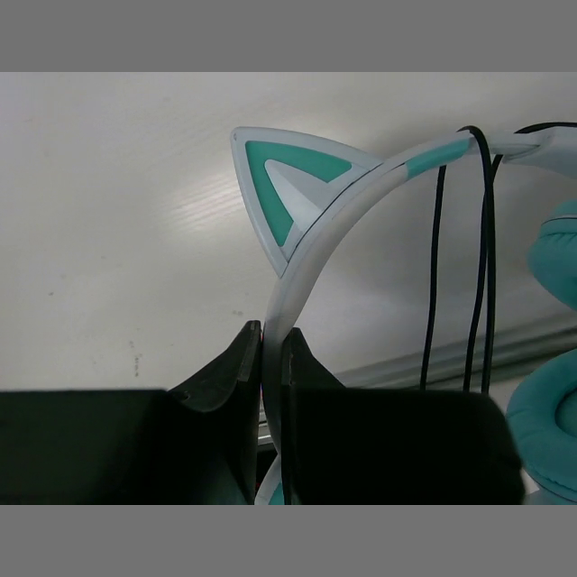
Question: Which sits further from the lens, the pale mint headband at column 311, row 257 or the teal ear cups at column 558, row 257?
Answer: the teal ear cups

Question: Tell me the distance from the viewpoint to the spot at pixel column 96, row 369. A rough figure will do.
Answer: approximately 37 cm

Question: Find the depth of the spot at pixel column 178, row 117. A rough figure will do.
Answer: approximately 27 cm

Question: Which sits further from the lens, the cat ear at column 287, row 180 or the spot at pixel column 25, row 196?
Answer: the spot at pixel column 25, row 196

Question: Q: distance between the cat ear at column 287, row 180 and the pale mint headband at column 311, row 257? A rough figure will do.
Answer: approximately 3 cm

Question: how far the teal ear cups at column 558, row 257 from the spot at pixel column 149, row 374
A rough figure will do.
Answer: approximately 35 cm

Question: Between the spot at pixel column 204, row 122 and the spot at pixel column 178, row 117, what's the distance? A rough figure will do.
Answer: approximately 2 cm

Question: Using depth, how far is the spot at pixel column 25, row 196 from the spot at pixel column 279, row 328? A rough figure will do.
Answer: approximately 32 cm

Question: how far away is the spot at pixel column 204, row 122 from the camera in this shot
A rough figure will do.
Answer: approximately 27 cm

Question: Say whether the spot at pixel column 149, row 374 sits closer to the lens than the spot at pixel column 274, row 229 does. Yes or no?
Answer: no

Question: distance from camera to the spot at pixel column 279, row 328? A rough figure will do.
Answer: approximately 13 cm

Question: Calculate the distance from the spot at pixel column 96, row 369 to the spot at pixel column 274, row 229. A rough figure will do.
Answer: approximately 33 cm

